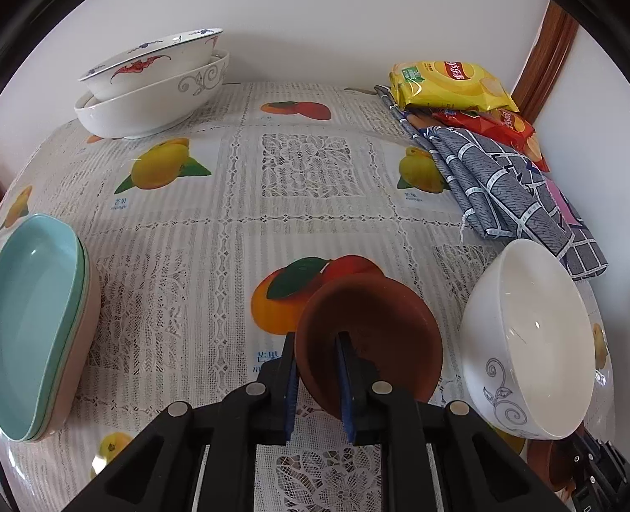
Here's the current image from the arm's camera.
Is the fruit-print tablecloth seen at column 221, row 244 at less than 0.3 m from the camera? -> Yes.
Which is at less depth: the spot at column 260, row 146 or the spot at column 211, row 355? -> The spot at column 211, row 355.
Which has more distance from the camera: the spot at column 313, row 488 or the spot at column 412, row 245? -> The spot at column 412, row 245.
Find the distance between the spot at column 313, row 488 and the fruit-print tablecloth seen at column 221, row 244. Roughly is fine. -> 0.15 m.
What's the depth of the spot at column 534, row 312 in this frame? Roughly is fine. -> 0.14 m.
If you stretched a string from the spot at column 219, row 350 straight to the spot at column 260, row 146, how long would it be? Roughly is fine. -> 0.17 m.
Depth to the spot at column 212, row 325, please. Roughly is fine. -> 0.13 m.
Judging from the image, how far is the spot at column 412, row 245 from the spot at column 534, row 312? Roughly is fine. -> 0.12 m.
